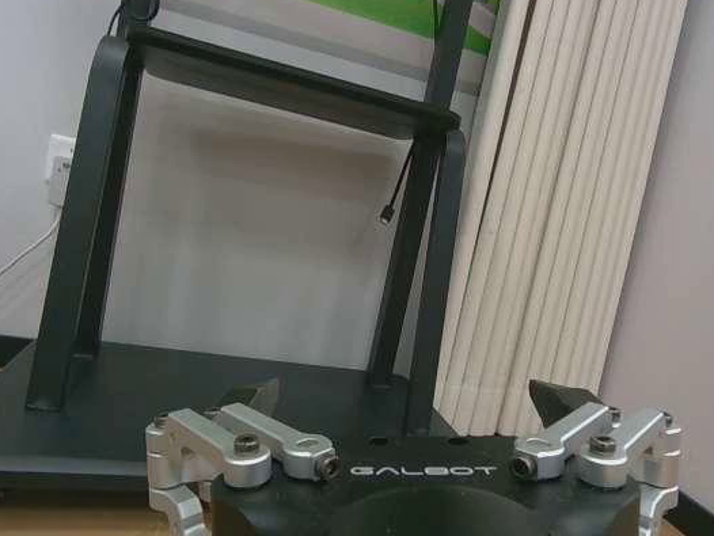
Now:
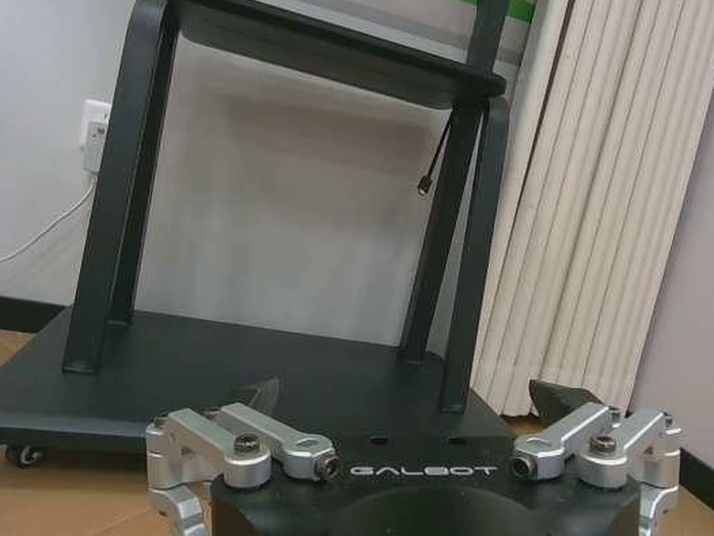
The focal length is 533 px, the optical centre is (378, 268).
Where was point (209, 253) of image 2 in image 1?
[177, 282]
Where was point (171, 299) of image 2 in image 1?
[140, 329]
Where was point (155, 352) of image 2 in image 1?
[122, 385]
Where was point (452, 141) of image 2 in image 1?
[414, 171]
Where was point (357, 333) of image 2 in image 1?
[326, 357]
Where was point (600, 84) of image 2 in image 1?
[553, 114]
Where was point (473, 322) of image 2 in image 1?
[435, 347]
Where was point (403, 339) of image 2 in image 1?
[370, 363]
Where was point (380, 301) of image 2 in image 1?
[349, 326]
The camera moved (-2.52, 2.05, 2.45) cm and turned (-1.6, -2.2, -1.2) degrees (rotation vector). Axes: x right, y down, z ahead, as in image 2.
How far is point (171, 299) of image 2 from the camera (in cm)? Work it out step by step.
Match in image 1: (140, 329)
Lens distortion: small
Corrected for the turn = (140, 329) rotated by (1.6, 2.2, 1.2) degrees = (164, 308)
Parallax in y = 308 - 299 = 9 px, too small to triangulate
Depth ≈ 100.3 cm
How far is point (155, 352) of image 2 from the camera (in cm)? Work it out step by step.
Match in image 1: (122, 385)
Lens distortion: small
Corrected for the turn = (122, 385) rotated by (1.6, 2.2, 1.2) degrees = (146, 363)
Parallax in y = 363 - 352 = 11 px
Pixels from centre = 363 - 268 = 95 px
Depth = (focal length * move down - pixels from centre * move ahead) / parallax = (533 * 2.05 - 95 * 2.45) / 11 = (1092.65 - 232.75) / 11 = 859.9 / 11 = 78.2 cm
